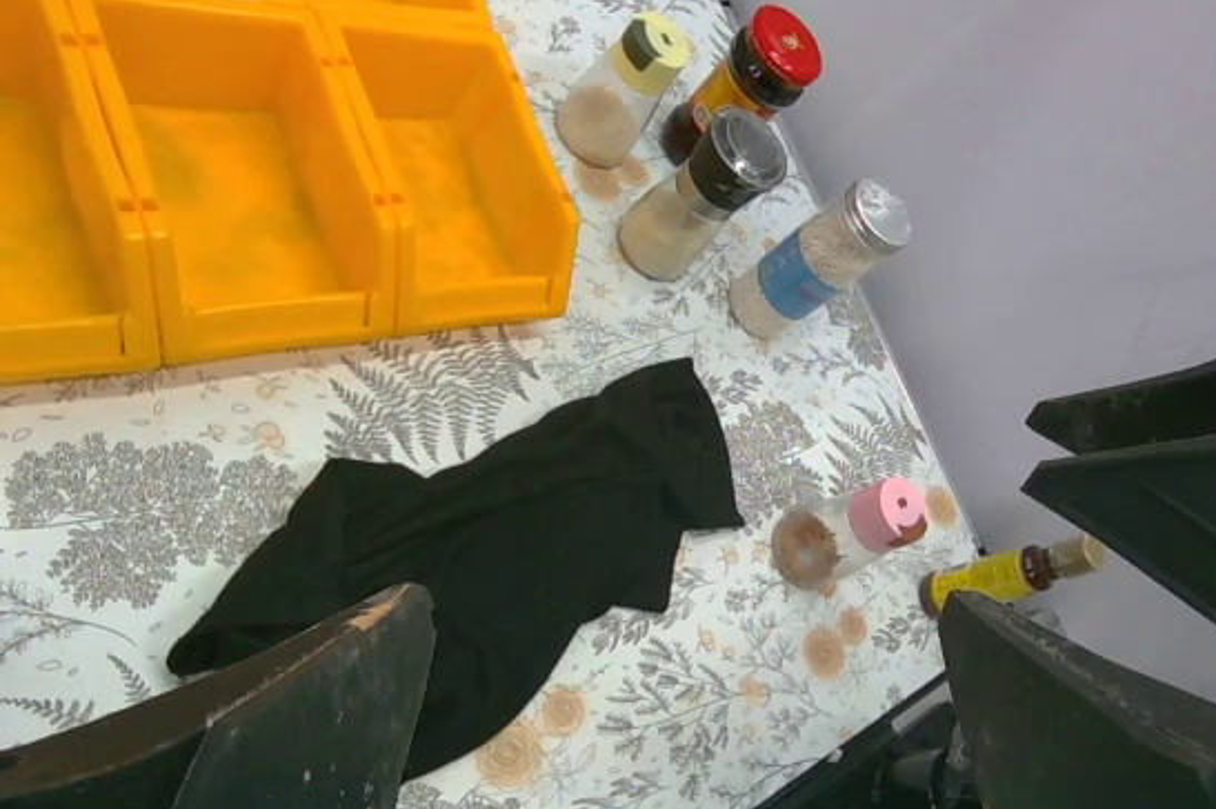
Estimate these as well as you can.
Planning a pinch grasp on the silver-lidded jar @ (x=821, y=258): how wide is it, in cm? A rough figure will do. 5cm
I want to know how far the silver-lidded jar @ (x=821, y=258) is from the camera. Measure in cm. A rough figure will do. 64cm, roughly.
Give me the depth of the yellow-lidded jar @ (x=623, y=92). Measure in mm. The camera is 620mm from the yellow-lidded jar @ (x=623, y=92).
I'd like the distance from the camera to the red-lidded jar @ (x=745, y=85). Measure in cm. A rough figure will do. I'd estimate 65cm.
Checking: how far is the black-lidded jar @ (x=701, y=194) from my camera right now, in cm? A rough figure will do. 60cm or so.
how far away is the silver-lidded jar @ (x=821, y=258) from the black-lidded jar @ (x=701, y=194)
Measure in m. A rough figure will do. About 0.10m apart.
